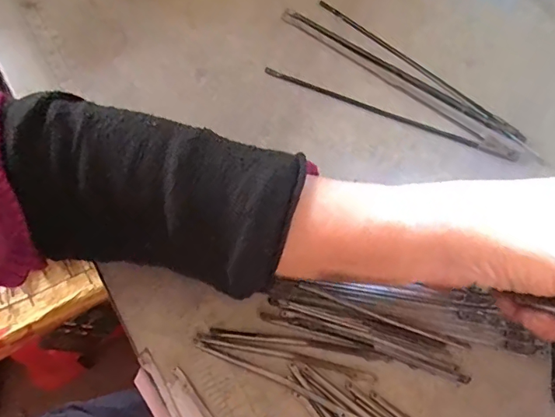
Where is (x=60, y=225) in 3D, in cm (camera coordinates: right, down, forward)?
(-9.5, 0.7, 20.9)

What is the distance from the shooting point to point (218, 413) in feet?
0.796

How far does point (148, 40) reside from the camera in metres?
0.331

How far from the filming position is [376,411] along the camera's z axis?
0.797 ft

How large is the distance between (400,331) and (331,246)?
0.090m

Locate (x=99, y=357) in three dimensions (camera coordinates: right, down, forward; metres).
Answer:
(-0.309, 0.258, 0.826)

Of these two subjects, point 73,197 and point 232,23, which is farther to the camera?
point 232,23

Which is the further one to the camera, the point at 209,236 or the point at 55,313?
the point at 55,313

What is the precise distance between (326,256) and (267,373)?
8.4cm

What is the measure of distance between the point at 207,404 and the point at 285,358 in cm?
4.6

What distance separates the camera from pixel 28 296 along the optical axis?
472mm

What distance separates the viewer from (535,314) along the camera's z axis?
20.8 cm

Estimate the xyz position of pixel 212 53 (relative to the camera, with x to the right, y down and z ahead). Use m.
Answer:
(-0.045, -0.108, 0.332)

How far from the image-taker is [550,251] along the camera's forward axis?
184 mm

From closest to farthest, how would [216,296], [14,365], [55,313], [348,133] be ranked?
[216,296], [348,133], [55,313], [14,365]

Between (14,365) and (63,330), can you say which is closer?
(63,330)

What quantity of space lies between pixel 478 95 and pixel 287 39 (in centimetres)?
14.0

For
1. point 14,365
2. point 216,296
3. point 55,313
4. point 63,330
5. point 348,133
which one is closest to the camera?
point 216,296

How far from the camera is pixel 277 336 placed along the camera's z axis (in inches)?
10.18

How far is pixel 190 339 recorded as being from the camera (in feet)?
0.836

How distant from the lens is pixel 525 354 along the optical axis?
25.7 cm

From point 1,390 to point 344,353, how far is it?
74.0 cm

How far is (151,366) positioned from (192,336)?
25 mm
